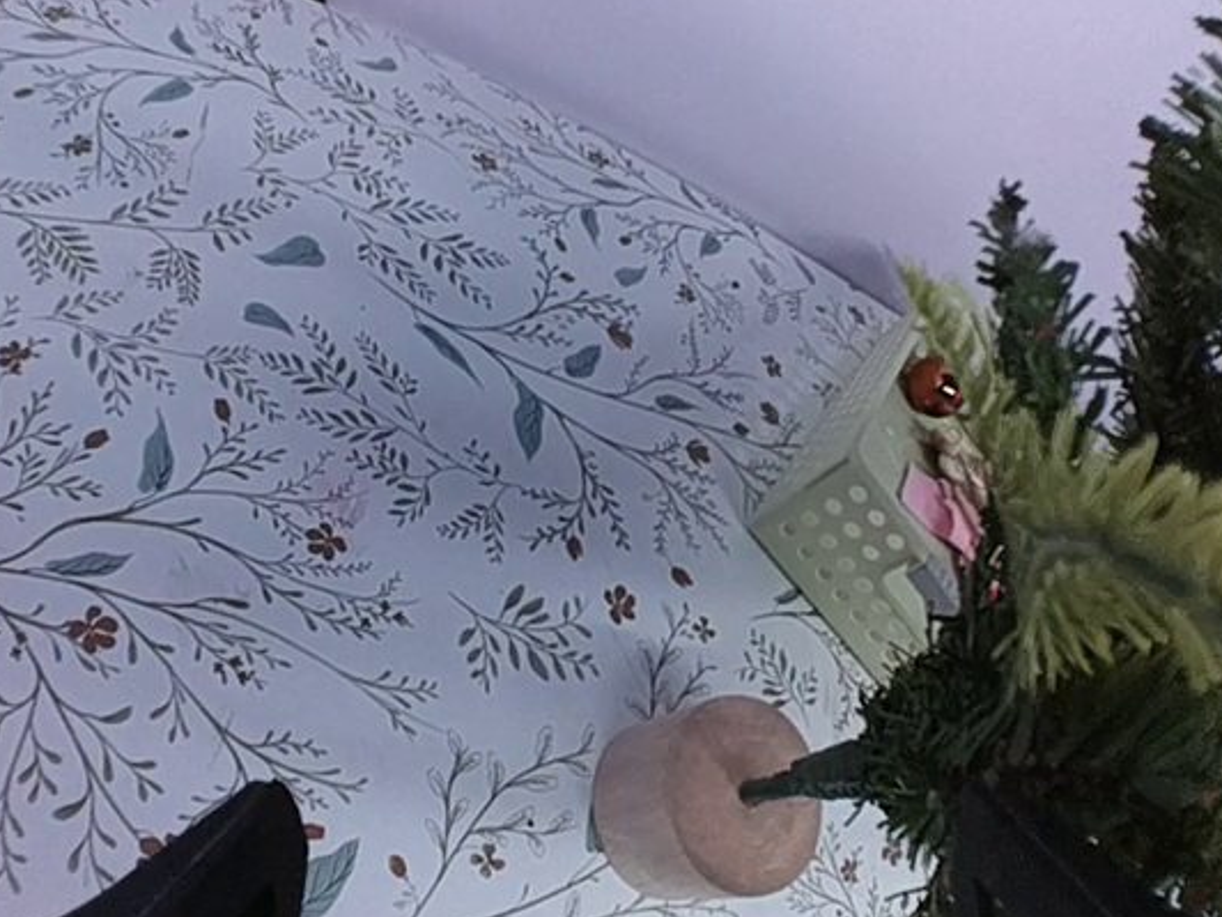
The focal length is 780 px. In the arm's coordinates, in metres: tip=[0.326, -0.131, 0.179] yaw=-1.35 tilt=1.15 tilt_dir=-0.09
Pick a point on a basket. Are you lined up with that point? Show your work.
Basket: pixel (832, 525)
Spot straight below the gripper: (318, 860)
Error right in the picture ≈ 0.205 m
Error up in the picture ≈ 0.165 m
Picture right, in the arm's axes = (cos(yaw), sin(yaw)) = (cos(-1.35), sin(-1.35)) = (0.219, -0.976)
Picture up, in the arm's axes = (-sin(yaw), cos(yaw)) = (0.976, 0.219)
Move = error right × picture right + error up × picture up = 0.205 × (0.219, -0.976) + 0.165 × (0.976, 0.219) = (0.206, -0.164) m
Target = tip + move = (0.326, -0.131) + (0.206, -0.164) = (0.532, -0.295) m
Distance to move = √(0.206² + (-0.164)²) = 0.263 m
Lined up (within 0.02 m)? 0.263 ≥ 0.02, so no
